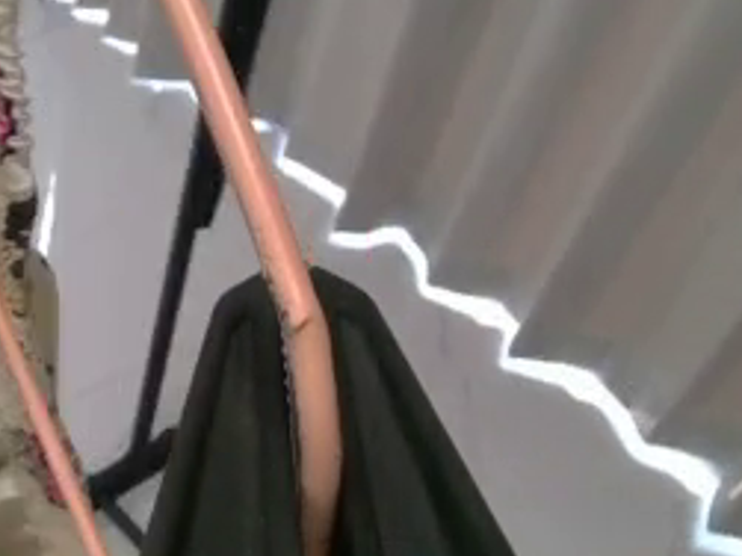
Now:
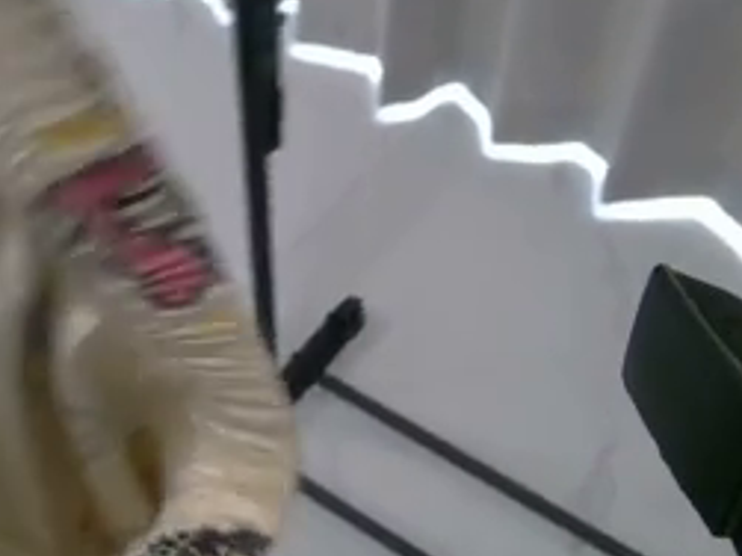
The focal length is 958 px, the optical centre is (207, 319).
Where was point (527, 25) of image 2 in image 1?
[467, 186]
